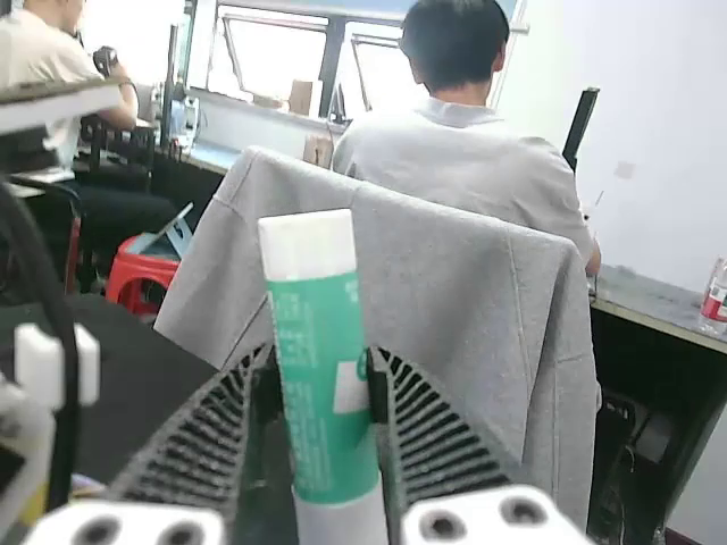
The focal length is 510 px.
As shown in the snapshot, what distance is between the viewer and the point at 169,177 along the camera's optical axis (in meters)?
2.064

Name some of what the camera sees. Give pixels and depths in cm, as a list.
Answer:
- dark desk (666, 312): 118.9 cm
- grey jacket (476, 294): 49.9 cm

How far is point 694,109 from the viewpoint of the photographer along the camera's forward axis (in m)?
1.602

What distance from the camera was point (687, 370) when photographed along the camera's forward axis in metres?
1.224

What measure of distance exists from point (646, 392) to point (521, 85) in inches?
46.45

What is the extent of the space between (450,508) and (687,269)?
1839mm

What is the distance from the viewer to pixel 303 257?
11.4cm

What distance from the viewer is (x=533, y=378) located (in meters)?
0.503

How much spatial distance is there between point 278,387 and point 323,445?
0.017 metres

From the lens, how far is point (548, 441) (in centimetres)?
50.5

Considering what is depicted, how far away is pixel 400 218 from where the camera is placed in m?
0.527

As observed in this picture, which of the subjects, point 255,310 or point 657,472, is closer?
point 255,310

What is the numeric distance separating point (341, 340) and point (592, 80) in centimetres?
196.2

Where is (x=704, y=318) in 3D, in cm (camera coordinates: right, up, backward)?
(82.2, -11.8, -122.4)

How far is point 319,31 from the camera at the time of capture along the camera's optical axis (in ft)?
8.089

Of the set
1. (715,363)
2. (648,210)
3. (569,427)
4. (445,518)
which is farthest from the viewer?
(648,210)

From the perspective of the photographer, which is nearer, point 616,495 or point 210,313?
point 210,313

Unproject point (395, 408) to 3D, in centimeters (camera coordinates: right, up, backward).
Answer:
(0.8, -2.8, -10.2)
